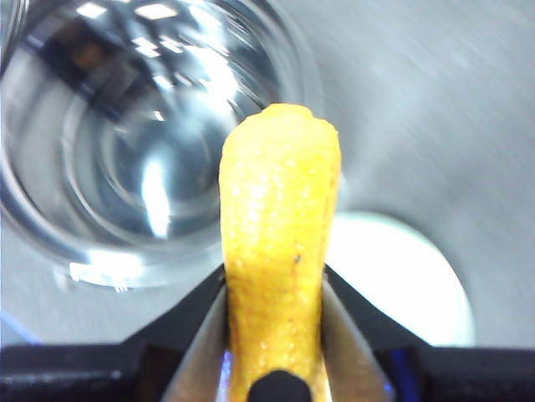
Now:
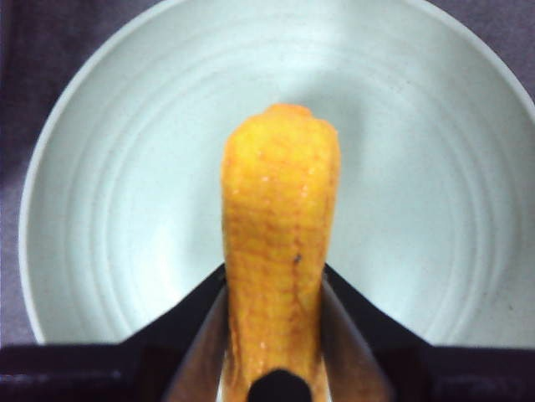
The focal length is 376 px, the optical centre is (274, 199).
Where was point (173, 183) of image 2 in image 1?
hidden
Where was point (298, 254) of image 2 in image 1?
moved
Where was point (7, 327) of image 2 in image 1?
hidden
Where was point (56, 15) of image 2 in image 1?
hidden
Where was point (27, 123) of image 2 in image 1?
hidden
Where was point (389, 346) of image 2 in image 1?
on the gripper
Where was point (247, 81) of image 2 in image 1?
[371, 249]
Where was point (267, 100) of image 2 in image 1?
[376, 259]
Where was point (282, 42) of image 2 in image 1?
[391, 241]
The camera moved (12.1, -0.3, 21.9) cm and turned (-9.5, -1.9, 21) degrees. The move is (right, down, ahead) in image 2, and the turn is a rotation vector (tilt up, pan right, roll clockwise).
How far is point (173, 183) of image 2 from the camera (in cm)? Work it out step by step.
In image 1: hidden, so can't triangulate
Depth ≈ 16.3 cm
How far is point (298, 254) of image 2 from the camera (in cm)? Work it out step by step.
In image 1: it moved, so can't triangulate
Depth ≈ 10.2 cm
